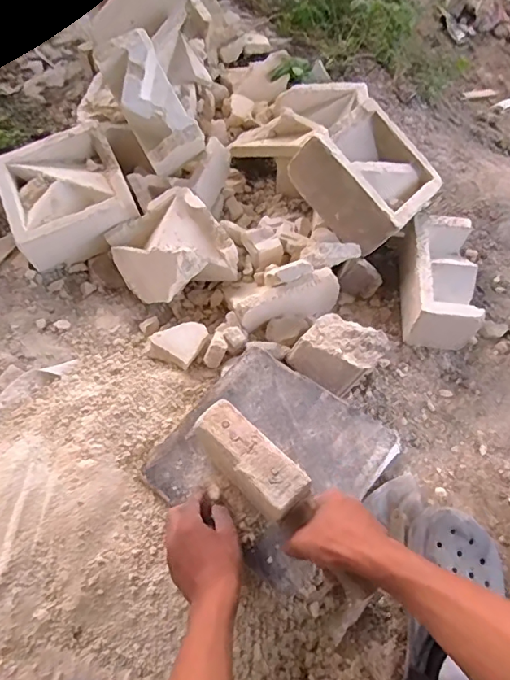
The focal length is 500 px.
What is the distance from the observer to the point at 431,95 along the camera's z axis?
1.178 m

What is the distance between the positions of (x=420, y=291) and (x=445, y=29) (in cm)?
133.0

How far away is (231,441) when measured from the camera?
536mm

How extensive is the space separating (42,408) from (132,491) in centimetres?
17.8

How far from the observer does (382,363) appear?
805 mm

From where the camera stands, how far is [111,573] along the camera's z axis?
0.576m

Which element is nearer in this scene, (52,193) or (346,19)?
(52,193)

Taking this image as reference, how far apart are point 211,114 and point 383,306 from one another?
21.98 inches

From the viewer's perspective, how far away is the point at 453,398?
0.778 m

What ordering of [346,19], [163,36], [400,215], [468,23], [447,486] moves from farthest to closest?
[468,23]
[346,19]
[163,36]
[400,215]
[447,486]

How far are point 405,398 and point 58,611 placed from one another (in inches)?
21.57

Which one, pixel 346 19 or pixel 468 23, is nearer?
pixel 346 19

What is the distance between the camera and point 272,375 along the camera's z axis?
71.1 cm

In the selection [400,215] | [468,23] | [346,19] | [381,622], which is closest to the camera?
[381,622]

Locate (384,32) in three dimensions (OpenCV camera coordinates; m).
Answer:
(0.311, -0.739, 1.215)

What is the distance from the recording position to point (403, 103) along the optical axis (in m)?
1.118

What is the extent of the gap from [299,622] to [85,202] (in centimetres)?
71.0

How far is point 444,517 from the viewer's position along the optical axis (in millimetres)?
616

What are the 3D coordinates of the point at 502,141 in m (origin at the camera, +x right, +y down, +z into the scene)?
(0.618, -0.497, 1.254)

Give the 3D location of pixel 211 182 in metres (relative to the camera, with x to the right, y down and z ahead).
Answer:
(-0.080, -0.286, 0.919)

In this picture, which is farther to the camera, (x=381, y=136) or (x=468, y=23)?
(x=468, y=23)

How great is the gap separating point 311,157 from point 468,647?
0.671m

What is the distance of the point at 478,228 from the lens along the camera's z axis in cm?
93.2
